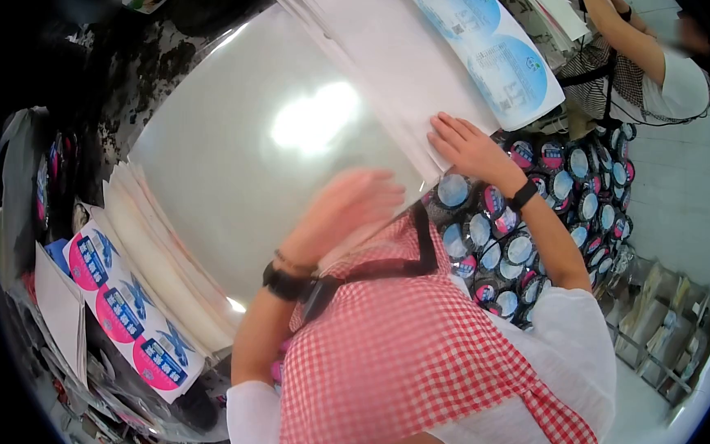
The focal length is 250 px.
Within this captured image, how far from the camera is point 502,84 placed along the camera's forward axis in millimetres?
330

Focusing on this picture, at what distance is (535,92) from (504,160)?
0.513ft

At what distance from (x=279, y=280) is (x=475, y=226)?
3.206 feet

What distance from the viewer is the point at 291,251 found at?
299 millimetres

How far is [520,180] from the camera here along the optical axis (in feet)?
1.082

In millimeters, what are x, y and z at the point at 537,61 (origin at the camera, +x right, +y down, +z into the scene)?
(320, -289, 289)

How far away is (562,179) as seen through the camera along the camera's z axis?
3.116ft

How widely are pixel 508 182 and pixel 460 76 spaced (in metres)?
0.212

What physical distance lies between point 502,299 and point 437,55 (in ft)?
4.449

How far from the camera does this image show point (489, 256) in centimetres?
112.7

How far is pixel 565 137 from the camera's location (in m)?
0.925

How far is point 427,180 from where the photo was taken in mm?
406

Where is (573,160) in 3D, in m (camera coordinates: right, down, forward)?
(1.119, -0.314, 0.900)

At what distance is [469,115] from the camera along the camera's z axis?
396 mm

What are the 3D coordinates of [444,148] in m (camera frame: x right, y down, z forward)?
(0.144, -0.119, 0.376)

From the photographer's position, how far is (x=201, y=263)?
0.404 metres

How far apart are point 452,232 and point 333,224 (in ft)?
2.817
